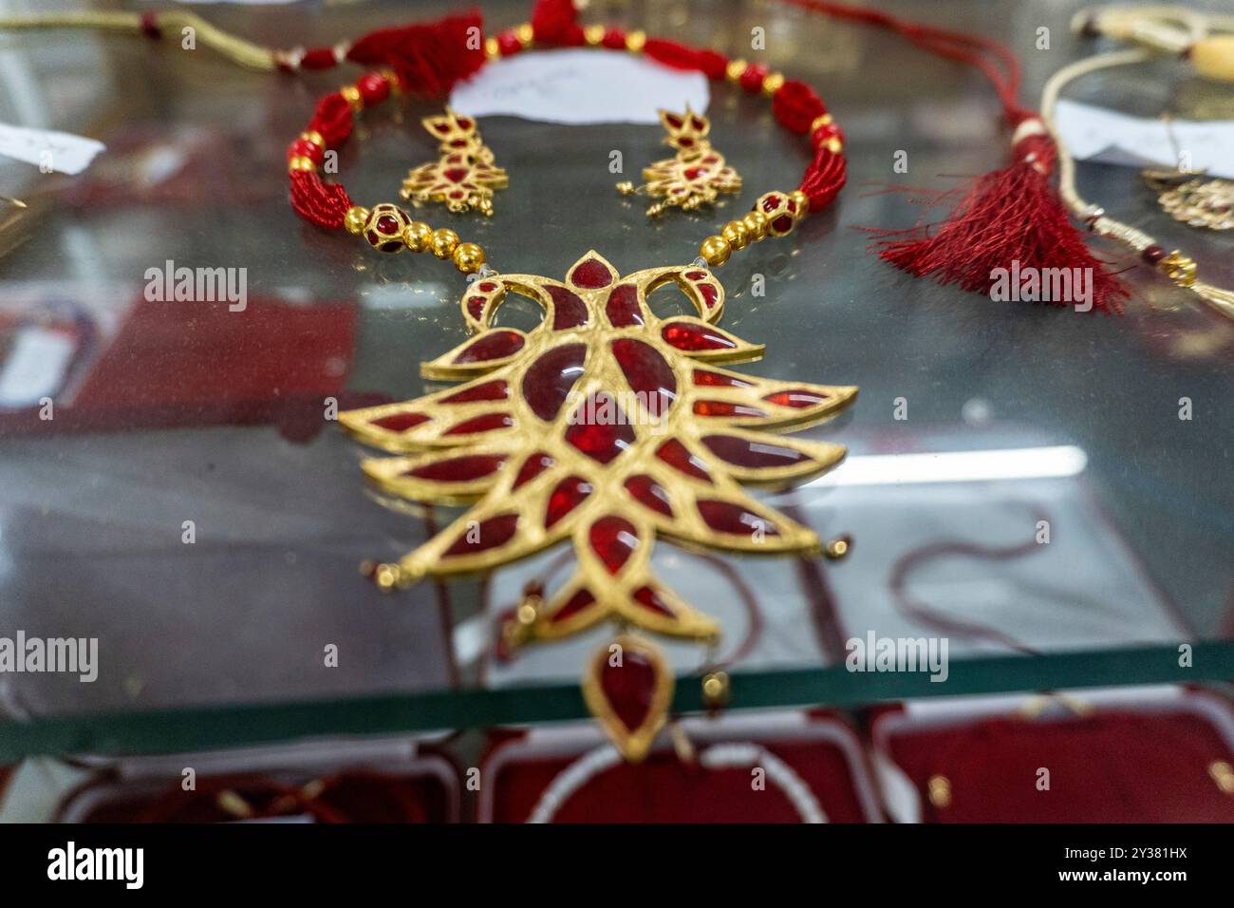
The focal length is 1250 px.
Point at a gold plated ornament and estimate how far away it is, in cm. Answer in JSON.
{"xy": [599, 451], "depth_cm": 22.8}
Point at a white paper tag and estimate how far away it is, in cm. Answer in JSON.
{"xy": [579, 89], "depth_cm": 32.6}
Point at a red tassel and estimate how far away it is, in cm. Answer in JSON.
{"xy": [1003, 233], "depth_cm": 27.1}
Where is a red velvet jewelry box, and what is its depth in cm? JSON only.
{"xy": [686, 784], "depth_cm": 23.4}
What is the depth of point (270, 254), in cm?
27.5
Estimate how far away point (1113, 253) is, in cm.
27.6
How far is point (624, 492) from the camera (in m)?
0.222
